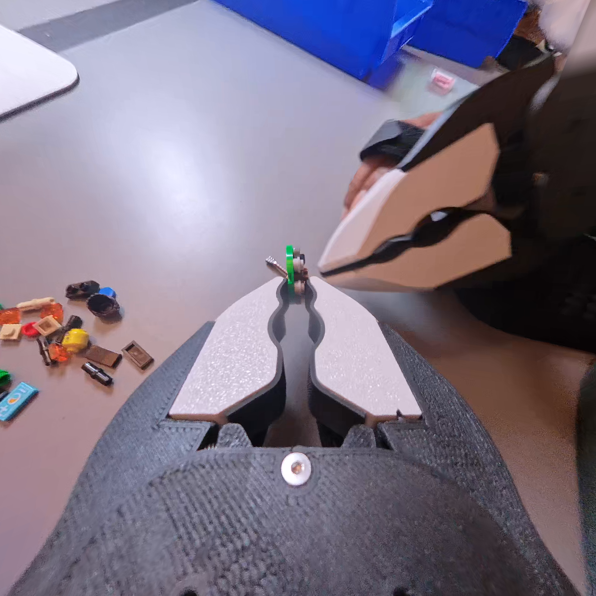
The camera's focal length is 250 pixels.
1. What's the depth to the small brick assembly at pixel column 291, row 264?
12.1 centimetres
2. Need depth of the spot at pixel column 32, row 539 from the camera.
10.5 centimetres
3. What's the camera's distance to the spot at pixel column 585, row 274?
22.4 centimetres
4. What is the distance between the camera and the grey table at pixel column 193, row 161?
21.6 centimetres
